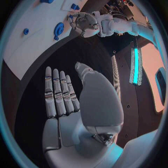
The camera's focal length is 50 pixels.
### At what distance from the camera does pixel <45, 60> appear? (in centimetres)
Roughly 23.7 centimetres.

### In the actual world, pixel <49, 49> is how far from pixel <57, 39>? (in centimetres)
Close to 8.5 centimetres.

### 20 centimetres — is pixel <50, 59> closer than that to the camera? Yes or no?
No.

